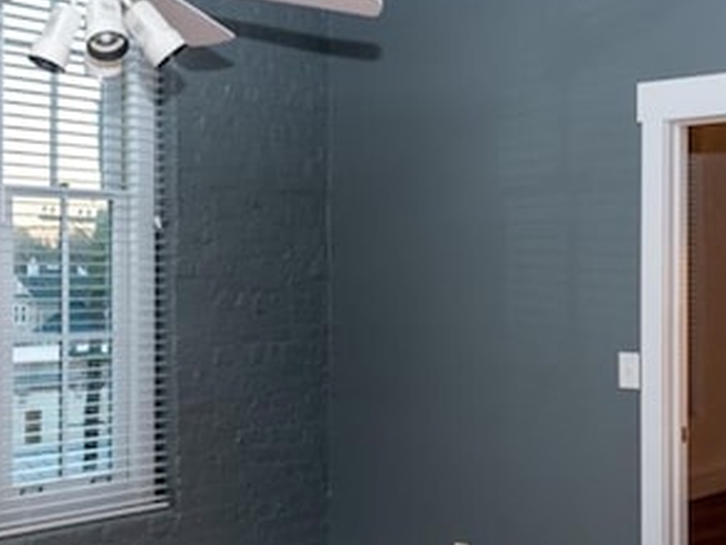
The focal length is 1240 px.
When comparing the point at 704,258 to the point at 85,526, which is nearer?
the point at 85,526

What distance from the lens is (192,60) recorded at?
478 centimetres

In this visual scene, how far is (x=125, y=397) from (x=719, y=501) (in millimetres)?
4434

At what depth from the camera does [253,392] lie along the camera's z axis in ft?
16.5

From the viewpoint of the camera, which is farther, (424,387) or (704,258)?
(704,258)

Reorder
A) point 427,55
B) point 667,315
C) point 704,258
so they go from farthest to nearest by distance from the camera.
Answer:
point 704,258 → point 427,55 → point 667,315

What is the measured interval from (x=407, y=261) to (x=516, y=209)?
57 cm

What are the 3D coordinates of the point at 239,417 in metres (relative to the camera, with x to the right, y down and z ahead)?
(-0.50, 0.58, 4.97)

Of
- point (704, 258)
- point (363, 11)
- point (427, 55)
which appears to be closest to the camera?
point (363, 11)

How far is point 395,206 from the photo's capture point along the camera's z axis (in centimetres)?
512

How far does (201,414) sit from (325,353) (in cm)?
72

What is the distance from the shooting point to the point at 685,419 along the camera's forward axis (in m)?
4.34

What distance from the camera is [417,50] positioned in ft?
16.6

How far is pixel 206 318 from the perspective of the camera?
4839mm

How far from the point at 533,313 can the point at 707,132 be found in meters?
3.33

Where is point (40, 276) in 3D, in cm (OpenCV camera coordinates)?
(-113, 1, 434)

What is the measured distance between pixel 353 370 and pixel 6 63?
1.95 metres

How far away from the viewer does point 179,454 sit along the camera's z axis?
4.75 meters

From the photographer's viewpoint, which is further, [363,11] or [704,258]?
[704,258]

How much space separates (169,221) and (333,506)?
4.87ft

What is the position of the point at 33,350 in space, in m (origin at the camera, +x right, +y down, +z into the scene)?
(-1.15, 0.27, 4.31)

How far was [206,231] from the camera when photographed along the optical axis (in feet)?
15.9

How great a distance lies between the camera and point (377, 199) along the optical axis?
5178 millimetres
